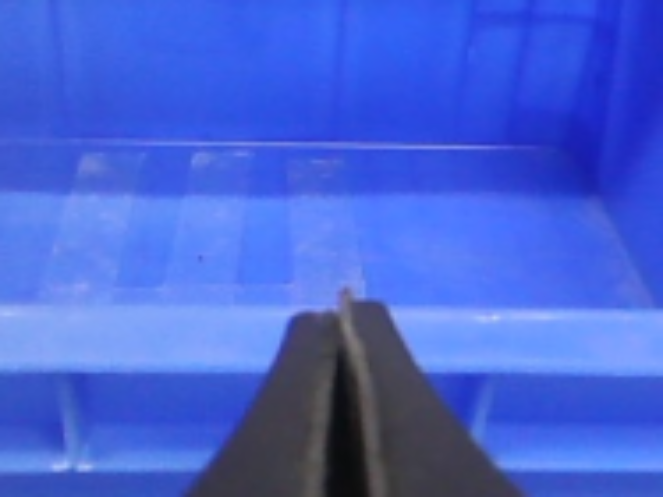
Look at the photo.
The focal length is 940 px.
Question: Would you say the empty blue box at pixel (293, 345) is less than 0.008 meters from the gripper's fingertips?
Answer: no

